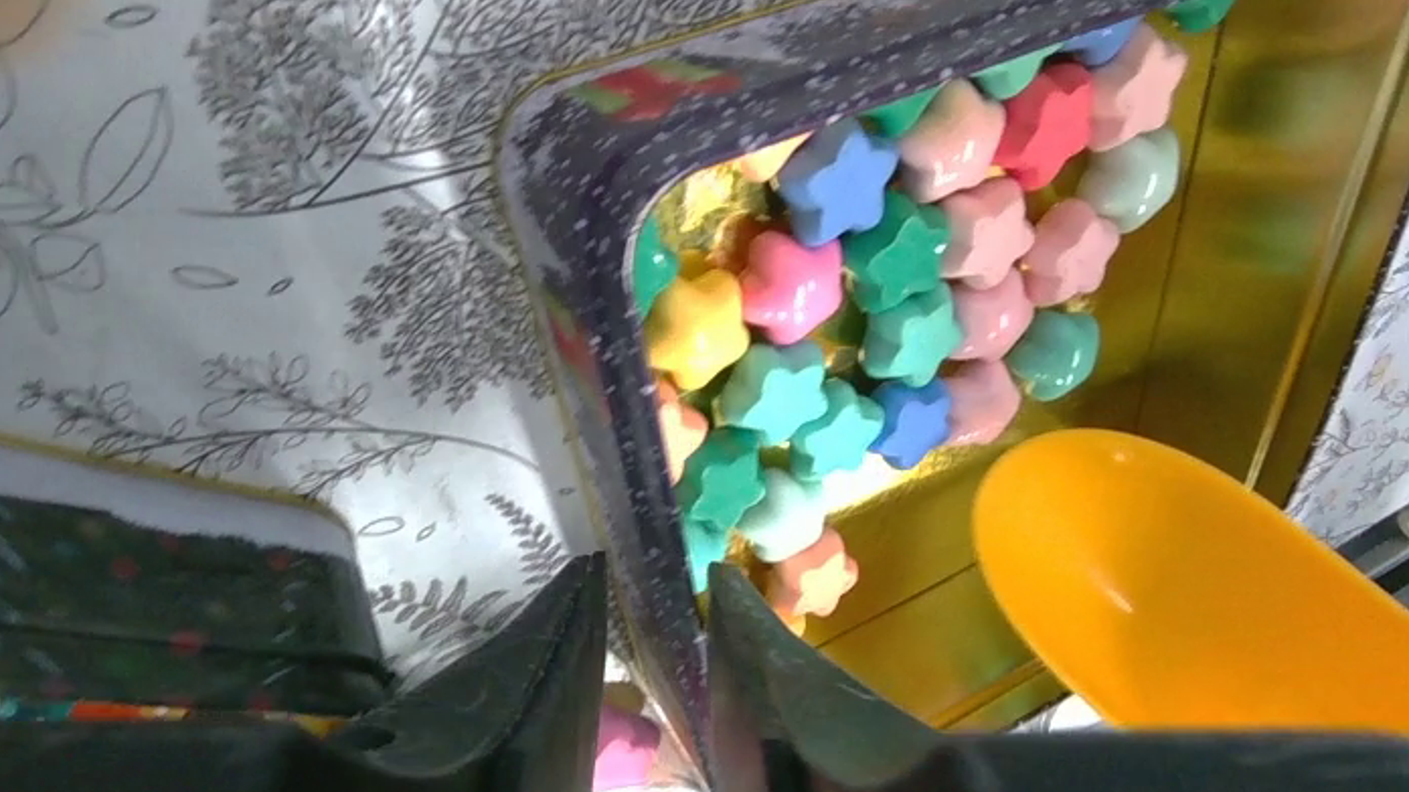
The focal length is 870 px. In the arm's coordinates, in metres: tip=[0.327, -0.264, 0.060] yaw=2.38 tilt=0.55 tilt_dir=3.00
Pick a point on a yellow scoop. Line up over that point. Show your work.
Yellow scoop: pixel (1199, 618)
Spot straight below the gripper: (651, 580)
Error right in the image ≈ 0.117 m
Error up in the image ≈ -0.032 m
Image right, in the arm's axes = (cos(yaw), sin(yaw)) = (cos(2.38), sin(2.38)) = (-0.724, 0.690)
Image up, in the arm's axes = (-sin(yaw), cos(yaw)) = (-0.690, -0.724)
Move = error right × image right + error up × image up = 0.117 × (-0.724, 0.690) + (-0.032) × (-0.690, -0.724) = (-0.063, 0.104) m
Goal = tip + move = (0.327, -0.264) + (-0.063, 0.104) = (0.264, -0.160) m
Distance to move = √((-0.063)² + 0.104²) = 0.122 m
Lined up already (within 0.02 m)? 0.122 ≥ 0.02, so no
